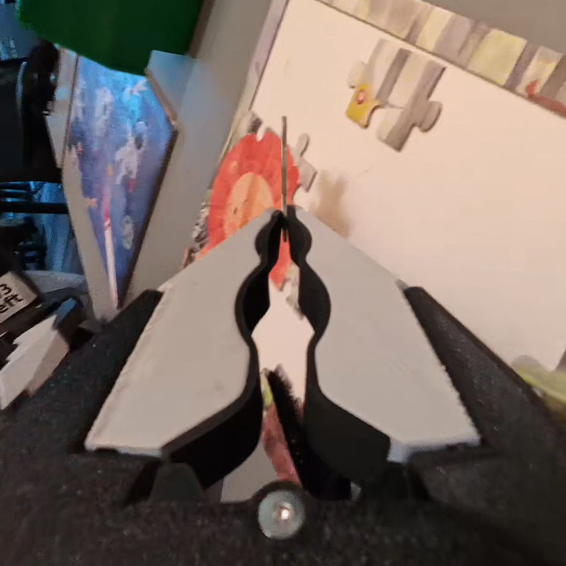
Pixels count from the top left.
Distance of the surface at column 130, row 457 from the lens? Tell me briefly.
Roughly 6.5 centimeters from the viewpoint.

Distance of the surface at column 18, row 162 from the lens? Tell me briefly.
Roughly 105.5 centimeters from the viewpoint.

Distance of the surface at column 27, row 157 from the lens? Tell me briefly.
Roughly 96.0 centimeters from the viewpoint.

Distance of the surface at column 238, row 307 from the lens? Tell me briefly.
Roughly 9.1 centimeters from the viewpoint.

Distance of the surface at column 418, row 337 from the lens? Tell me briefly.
Roughly 8.3 centimeters from the viewpoint.

